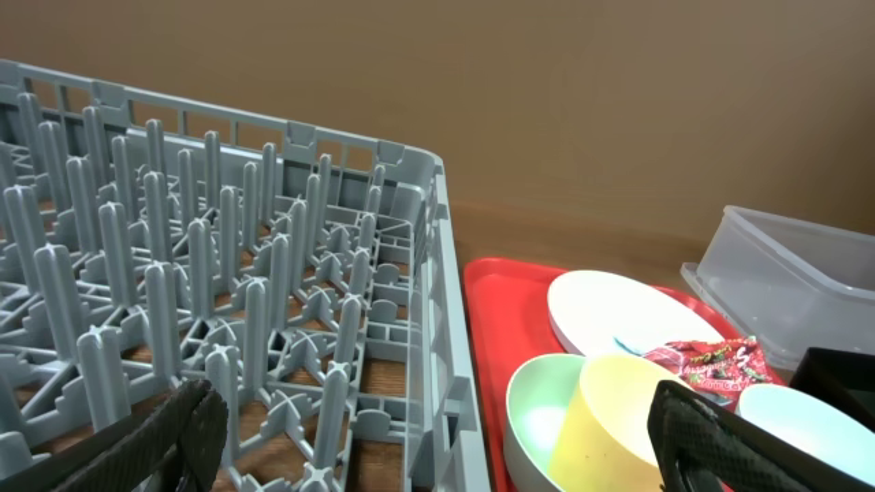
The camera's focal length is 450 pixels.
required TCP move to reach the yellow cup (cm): right by 8.3, then down by 11.8, then forward by 7.9
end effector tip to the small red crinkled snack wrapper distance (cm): 36.8
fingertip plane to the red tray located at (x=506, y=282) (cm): 34.1
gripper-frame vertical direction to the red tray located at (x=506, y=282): down
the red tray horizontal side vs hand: right
